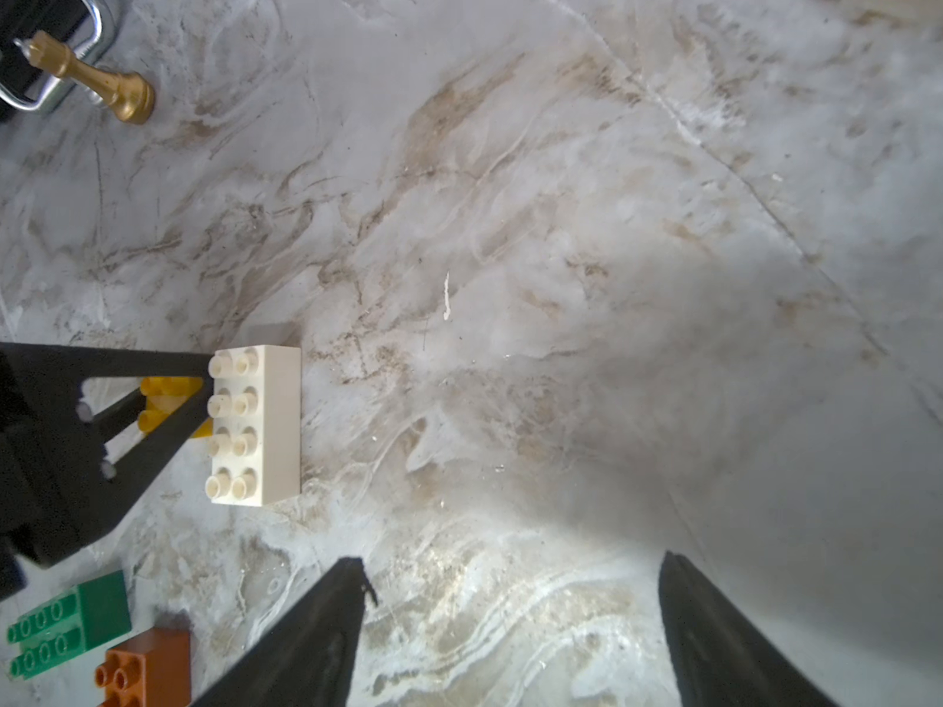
If the end effector wanted to touch the green brick at (x=74, y=621), how should it shift along each of its own axes? Answer in a sentence. Go 23.1 cm to the left, 12.3 cm down and 6.2 cm forward.
Tell me how far the end effector's fingertips are from the orange-brown brick at (x=147, y=670). Tell me briefly. My estimate: 21.4 cm.
Checking alignment with the white oblong brick at (x=257, y=425): does the arm go left or right? Tell me briefly. Should be left.
how far do I still have to push forward to be even with the white oblong brick at (x=257, y=425)
Tell me briefly. 7.4 cm ahead.
